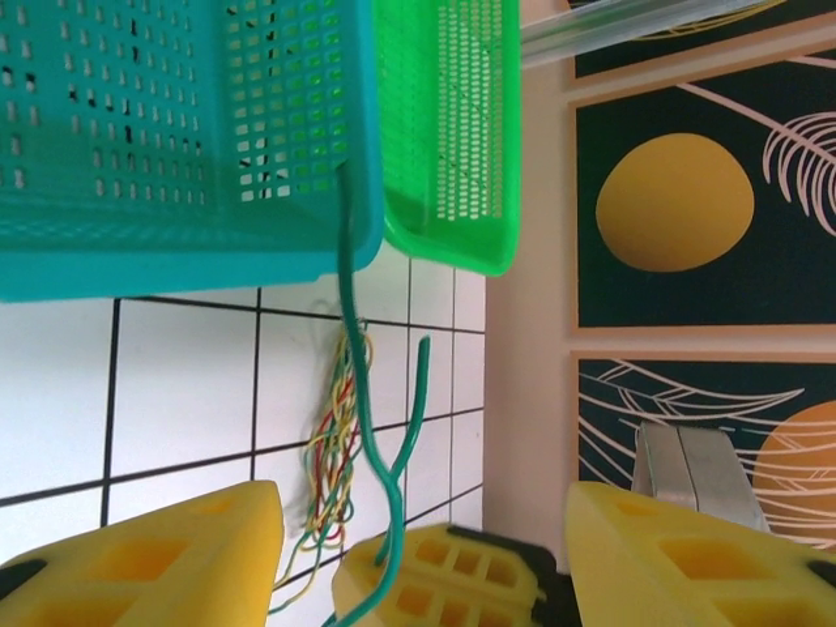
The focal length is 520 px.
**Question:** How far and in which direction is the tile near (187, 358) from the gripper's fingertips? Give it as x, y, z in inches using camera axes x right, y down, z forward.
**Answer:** [-5.6, -0.3, 8.7]

